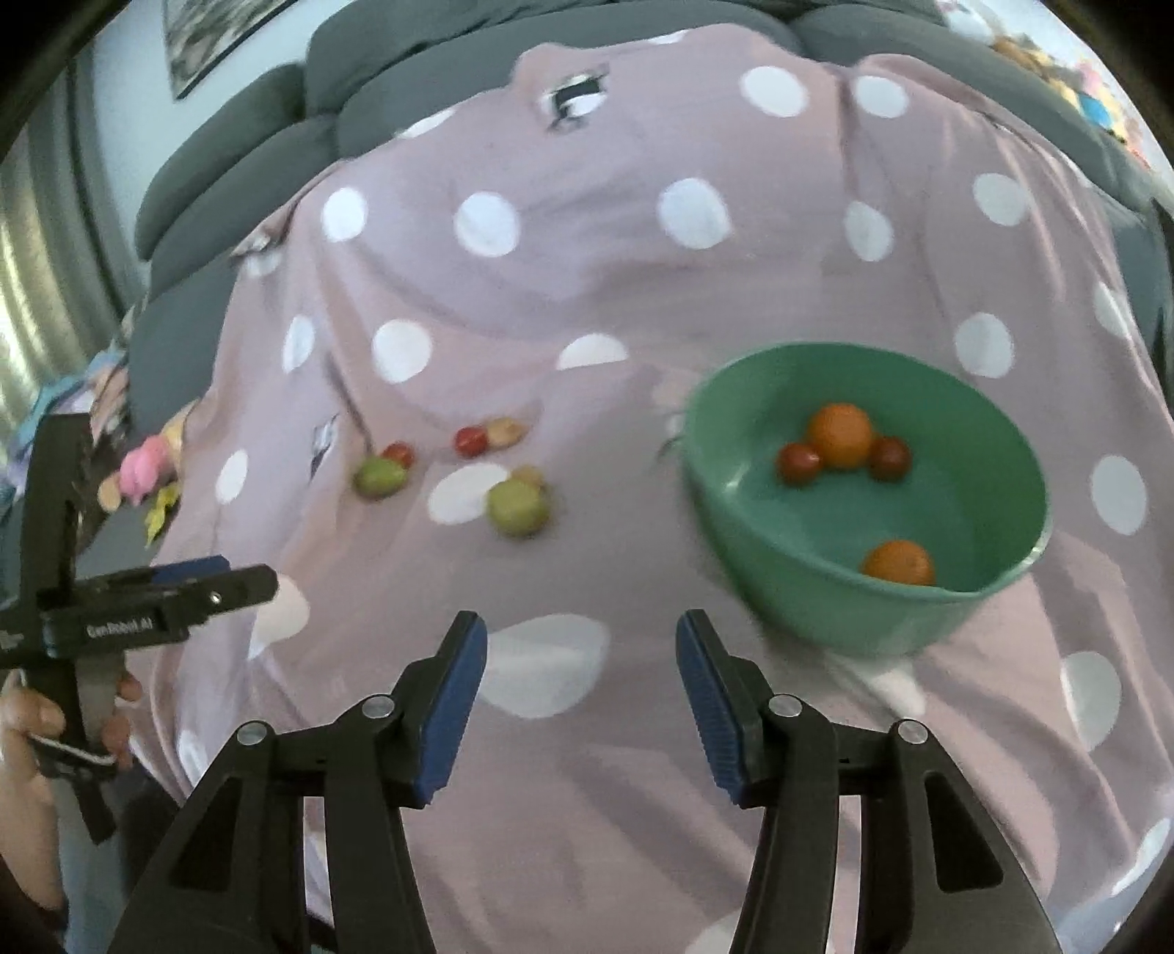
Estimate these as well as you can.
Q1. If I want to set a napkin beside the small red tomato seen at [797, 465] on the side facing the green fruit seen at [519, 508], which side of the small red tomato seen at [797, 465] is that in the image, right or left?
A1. Left.

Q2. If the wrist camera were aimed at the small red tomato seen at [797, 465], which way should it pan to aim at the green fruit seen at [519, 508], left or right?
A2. Left.

